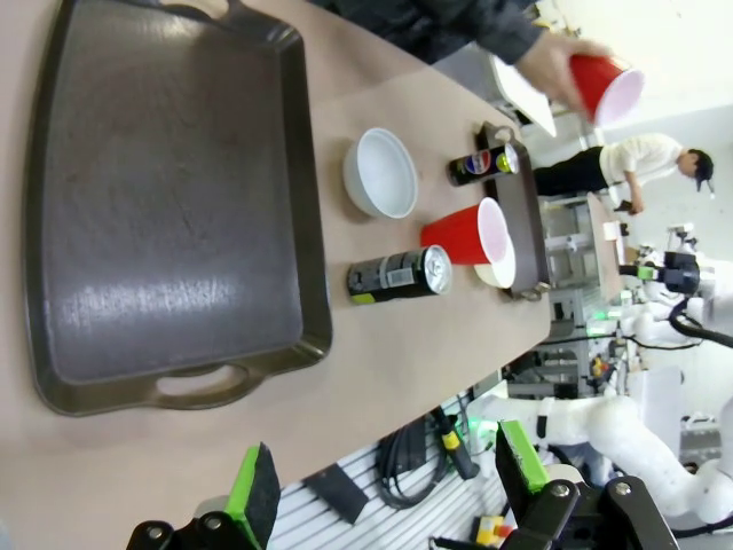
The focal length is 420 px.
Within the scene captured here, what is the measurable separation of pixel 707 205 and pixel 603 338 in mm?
2214

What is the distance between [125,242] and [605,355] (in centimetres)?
334.5

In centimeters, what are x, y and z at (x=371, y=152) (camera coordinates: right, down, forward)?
(1.8, -16.9, 51.8)

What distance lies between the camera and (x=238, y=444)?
1.217ft

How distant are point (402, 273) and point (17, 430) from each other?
37.9 cm

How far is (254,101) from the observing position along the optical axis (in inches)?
16.05

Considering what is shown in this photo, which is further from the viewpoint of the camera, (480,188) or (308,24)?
(480,188)

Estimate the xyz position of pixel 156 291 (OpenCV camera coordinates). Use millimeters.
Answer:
(-167, 6, 319)

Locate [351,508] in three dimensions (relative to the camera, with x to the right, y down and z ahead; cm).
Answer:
(-1.1, 38.9, 65.0)

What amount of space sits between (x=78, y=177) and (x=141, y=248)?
8.0cm

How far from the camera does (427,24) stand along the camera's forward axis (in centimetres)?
61.6

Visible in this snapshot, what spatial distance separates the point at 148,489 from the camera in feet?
0.939

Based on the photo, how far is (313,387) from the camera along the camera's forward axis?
0.449 metres

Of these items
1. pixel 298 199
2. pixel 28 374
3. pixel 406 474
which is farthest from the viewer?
pixel 406 474

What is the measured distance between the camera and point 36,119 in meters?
0.229

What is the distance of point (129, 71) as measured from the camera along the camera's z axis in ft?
0.971

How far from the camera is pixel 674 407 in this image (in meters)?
2.278

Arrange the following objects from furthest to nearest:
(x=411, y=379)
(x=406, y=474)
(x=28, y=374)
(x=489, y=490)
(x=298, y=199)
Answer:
(x=489, y=490) > (x=406, y=474) > (x=411, y=379) > (x=298, y=199) > (x=28, y=374)

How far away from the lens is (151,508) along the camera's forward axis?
285mm

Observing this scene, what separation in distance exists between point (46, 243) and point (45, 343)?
0.241ft

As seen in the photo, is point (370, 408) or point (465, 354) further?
point (465, 354)

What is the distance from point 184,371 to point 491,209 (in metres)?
0.447

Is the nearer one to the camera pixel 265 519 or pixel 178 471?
pixel 265 519
